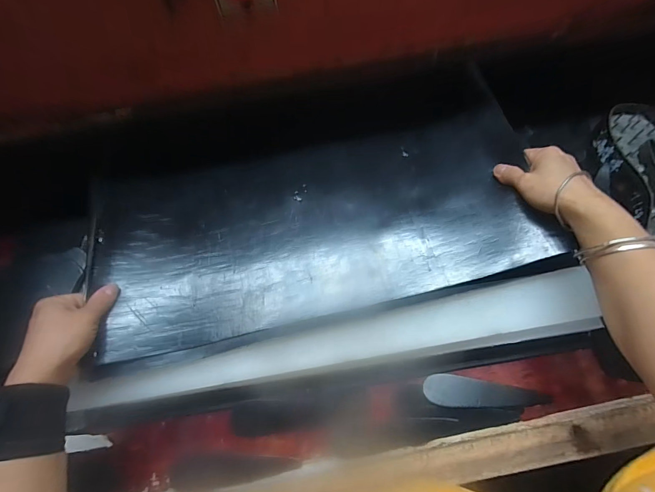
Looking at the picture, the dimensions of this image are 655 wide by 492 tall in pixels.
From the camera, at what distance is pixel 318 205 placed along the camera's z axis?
16.32 inches

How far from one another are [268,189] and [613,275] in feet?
1.239

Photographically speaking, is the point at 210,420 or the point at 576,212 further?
the point at 210,420

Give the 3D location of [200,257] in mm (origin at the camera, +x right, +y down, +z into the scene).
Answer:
(-157, 14, 395)

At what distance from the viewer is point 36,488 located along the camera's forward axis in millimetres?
244

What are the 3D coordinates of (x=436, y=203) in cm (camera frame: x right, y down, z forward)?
(13.7, -5.4, 40.3)

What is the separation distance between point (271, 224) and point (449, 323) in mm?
242

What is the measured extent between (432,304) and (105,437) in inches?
15.77

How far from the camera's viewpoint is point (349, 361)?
352 mm

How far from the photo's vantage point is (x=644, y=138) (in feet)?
1.476

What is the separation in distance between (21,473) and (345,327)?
0.286 meters

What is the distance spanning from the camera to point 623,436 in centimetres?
32.2

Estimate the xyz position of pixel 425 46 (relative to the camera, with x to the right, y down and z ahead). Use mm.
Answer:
(121, -245, 394)

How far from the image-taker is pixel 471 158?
16.56 inches

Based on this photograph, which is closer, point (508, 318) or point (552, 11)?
point (508, 318)

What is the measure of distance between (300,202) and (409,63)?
0.225 meters

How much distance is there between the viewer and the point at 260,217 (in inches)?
16.39

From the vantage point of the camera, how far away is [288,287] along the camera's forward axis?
0.374 metres

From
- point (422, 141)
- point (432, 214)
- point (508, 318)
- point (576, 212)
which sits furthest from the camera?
point (422, 141)

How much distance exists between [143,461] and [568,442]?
449mm

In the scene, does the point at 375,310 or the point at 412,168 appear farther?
the point at 412,168

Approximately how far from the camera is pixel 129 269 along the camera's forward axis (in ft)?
1.243

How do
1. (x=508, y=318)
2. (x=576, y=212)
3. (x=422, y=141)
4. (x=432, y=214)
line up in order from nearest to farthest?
(x=576, y=212) → (x=508, y=318) → (x=432, y=214) → (x=422, y=141)
